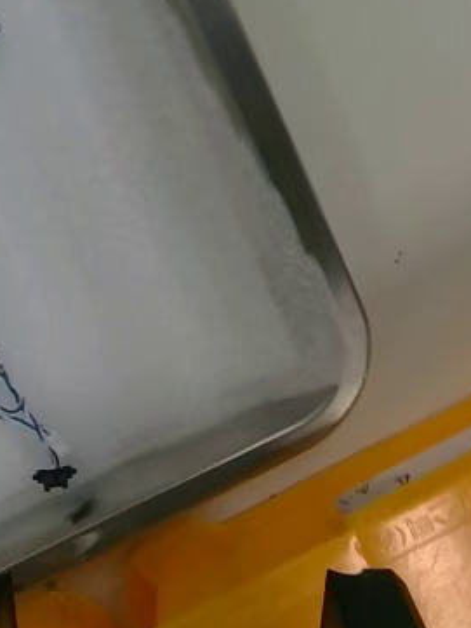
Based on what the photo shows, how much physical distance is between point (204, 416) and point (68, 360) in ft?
0.18

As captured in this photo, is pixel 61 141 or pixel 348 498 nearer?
pixel 61 141

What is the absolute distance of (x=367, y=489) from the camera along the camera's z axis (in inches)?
10.38

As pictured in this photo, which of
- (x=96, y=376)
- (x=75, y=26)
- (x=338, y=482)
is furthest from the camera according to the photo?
(x=338, y=482)

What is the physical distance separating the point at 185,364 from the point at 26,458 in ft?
0.23

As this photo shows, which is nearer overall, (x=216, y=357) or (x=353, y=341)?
(x=353, y=341)

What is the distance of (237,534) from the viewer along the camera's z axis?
27.4 centimetres

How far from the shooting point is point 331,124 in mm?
259

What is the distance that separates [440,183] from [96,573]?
0.675 ft

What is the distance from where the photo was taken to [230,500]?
0.928 ft

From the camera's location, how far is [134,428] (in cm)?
26.3

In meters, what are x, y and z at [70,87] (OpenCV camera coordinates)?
(-0.058, -0.079, 0.232)

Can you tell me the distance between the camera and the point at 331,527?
0.786ft

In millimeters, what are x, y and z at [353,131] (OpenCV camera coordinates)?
(45, -70, 261)

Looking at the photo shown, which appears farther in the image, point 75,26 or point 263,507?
point 263,507

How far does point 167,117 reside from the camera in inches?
9.47

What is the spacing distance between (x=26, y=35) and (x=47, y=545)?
0.18 metres

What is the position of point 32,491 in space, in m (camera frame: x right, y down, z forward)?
(-0.077, 0.067, 0.260)

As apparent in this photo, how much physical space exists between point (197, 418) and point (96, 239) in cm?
7.7

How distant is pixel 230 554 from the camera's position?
26.0 cm

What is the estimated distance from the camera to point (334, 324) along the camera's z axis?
23.8 cm

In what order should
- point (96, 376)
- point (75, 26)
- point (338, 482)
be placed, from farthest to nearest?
1. point (338, 482)
2. point (96, 376)
3. point (75, 26)

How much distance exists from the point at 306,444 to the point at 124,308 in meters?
0.08
